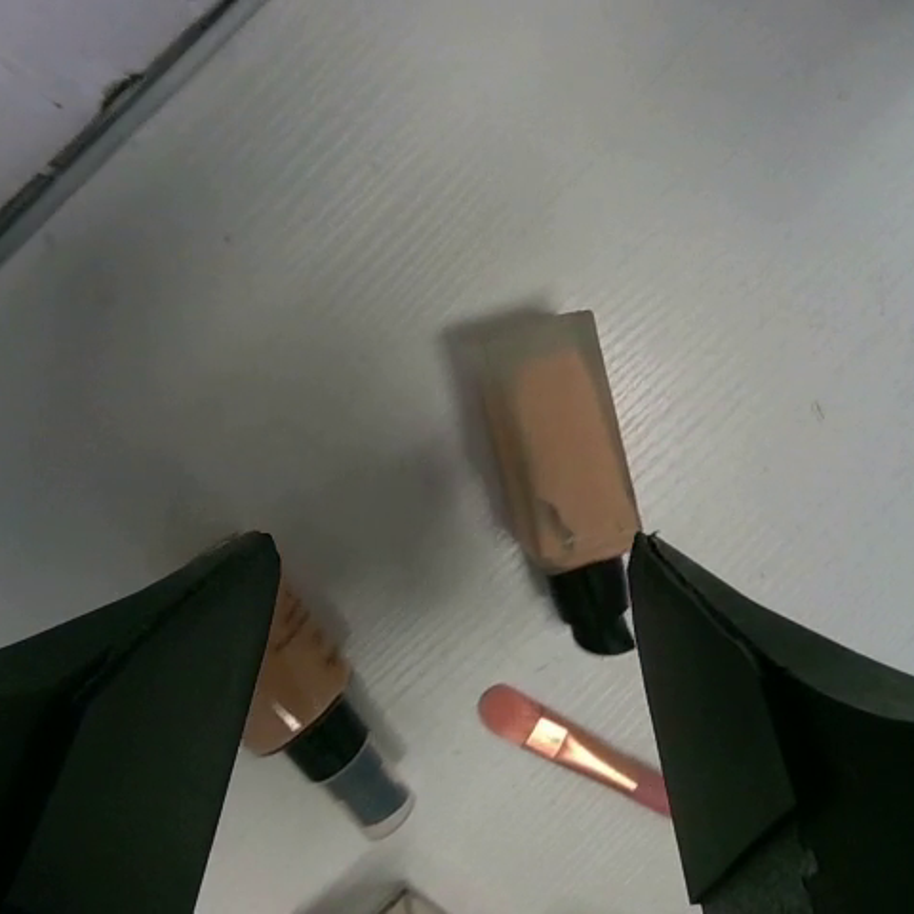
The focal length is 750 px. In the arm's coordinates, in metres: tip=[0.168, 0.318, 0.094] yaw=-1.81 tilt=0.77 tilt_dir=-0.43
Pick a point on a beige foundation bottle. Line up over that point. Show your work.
Beige foundation bottle: pixel (551, 417)
Going straight down, the gripper lands at: (411, 487)
Offset right in the picture ≈ 0.034 m
Offset up in the picture ≈ 0.024 m
Picture right, in the arm's axes = (cos(yaw), sin(yaw)) = (cos(-1.81), sin(-1.81)) = (-0.237, -0.972)
Picture up, in the arm's axes = (-sin(yaw), cos(yaw)) = (0.972, -0.237)
Move = offset right * picture right + offset up * picture up = 0.034 * (-0.237, -0.972) + 0.024 * (0.972, -0.237) = (0.015, -0.039) m
New position = tip + move = (0.168, 0.318) + (0.015, -0.039) = (0.183, 0.279) m
Length of the move = sqrt(0.015^2 + (-0.039)^2) = 0.042 m
Lined up before moving (within 0.02 m)? 0.042 >= 0.02, so no
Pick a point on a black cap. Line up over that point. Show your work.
Black cap: pixel (589, 595)
Going straight down, the gripper lands at: (411, 487)
Offset right in the picture ≈ 0.049 m
Offset up in the picture ≈ -0.028 m
Picture right, in the arm's axes = (cos(yaw), sin(yaw)) = (cos(-1.81), sin(-1.81)) = (-0.237, -0.972)
Picture up, in the arm's axes = (-sin(yaw), cos(yaw)) = (0.972, -0.237)
Move = offset right * picture right + offset up * picture up = 0.049 * (-0.237, -0.972) + (-0.028) * (0.972, -0.237) = (-0.039, -0.041) m
New position = tip + move = (0.168, 0.318) + (-0.039, -0.041) = (0.129, 0.277) m
Length of the move = sqrt((-0.039)^2 + (-0.041)^2) = 0.057 m
Lined up before moving (within 0.02 m)? 0.057 >= 0.02, so no
